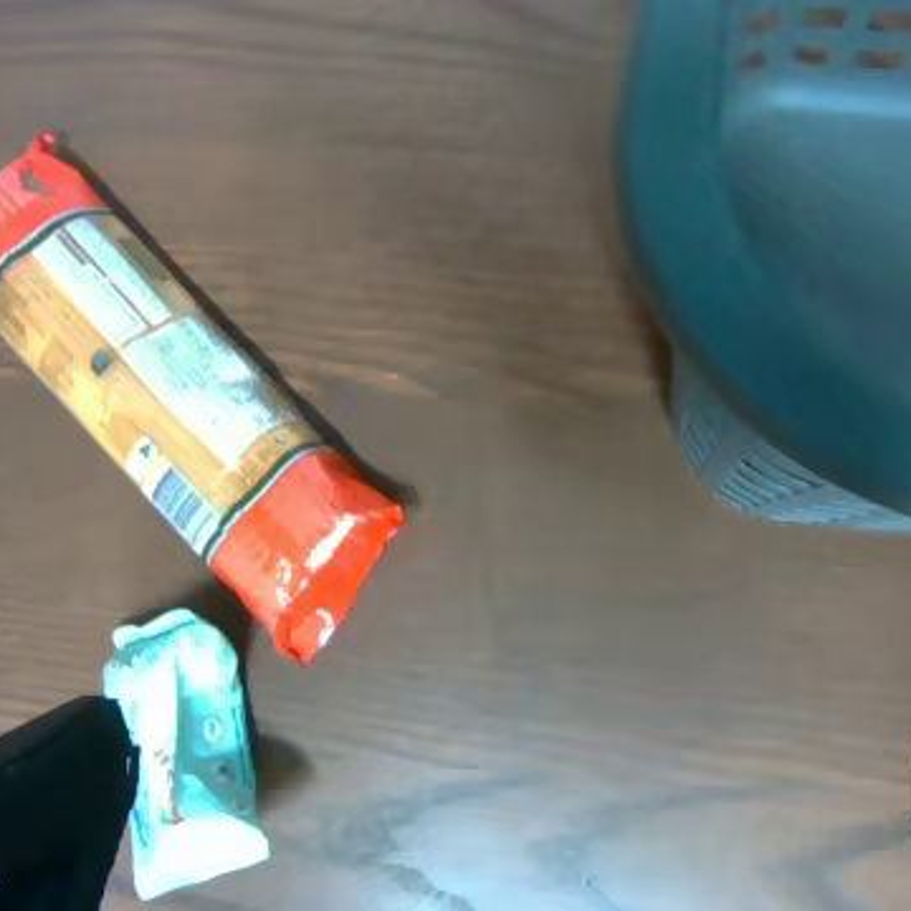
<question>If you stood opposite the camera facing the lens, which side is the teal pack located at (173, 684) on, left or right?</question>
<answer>Right.</answer>
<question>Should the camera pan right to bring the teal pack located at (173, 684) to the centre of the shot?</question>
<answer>No.</answer>
